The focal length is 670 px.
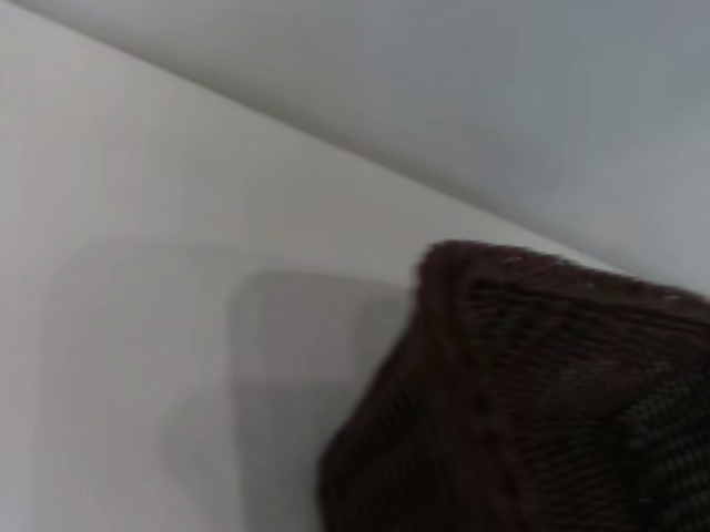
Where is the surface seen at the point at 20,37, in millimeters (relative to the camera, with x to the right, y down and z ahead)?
(-130, -92, 271)

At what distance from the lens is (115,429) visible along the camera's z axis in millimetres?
221

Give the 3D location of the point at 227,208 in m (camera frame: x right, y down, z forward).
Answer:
(-0.053, -0.027, 0.302)

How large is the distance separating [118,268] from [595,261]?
16.84 inches

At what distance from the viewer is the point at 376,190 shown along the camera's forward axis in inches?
15.29

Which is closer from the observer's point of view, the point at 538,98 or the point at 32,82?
the point at 32,82

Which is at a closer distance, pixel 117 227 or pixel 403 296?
pixel 117 227

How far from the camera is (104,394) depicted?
0.224 meters

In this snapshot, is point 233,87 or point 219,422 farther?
point 233,87

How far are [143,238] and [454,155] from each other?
22.5 cm

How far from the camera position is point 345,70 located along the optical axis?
35.0 cm

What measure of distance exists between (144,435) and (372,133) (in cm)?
23.0

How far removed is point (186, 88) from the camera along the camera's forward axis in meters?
0.322

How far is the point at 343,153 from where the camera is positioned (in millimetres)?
383

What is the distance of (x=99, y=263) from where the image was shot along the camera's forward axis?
24.6cm

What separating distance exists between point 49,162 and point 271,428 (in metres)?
0.130

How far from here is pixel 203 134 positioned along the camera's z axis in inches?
12.36

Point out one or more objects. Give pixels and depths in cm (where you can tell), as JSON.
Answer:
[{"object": "table", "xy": [132, 277], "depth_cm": 25.2}, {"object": "basket", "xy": [534, 410]}]
